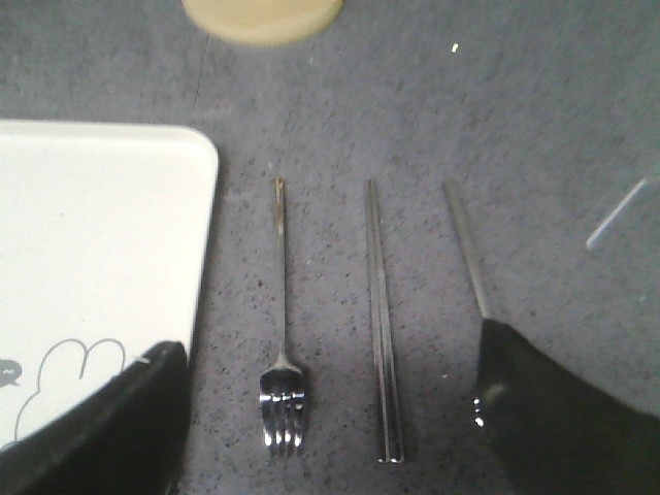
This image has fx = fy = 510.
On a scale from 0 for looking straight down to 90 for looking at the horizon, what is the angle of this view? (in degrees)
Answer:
28 degrees.
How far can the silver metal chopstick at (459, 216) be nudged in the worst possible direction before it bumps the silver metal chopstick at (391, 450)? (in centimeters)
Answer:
4.8 centimeters.
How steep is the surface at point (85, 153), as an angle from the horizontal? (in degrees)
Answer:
2 degrees.
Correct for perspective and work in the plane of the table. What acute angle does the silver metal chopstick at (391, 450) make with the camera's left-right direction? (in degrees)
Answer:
89 degrees.
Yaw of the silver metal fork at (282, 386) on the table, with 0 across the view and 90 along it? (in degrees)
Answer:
86 degrees.
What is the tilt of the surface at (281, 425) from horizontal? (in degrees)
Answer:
14 degrees.
